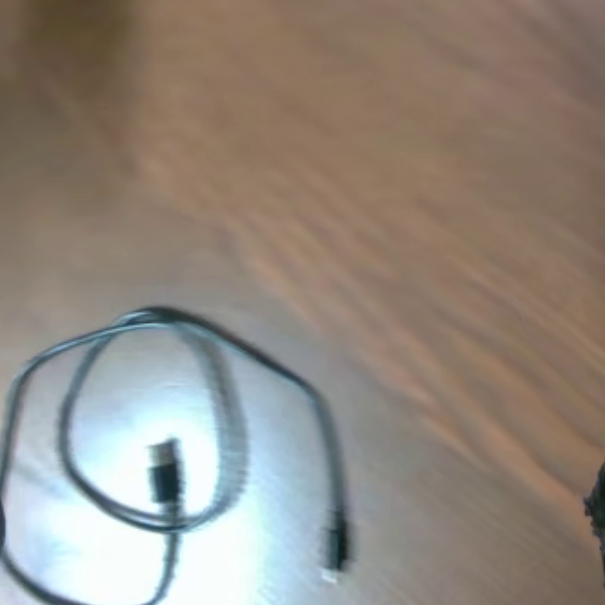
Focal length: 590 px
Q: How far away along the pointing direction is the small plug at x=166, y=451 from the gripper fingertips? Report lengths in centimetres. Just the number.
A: 21.6
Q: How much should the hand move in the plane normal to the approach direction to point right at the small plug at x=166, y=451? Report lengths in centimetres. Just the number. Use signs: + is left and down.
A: (7.1, 15.7)
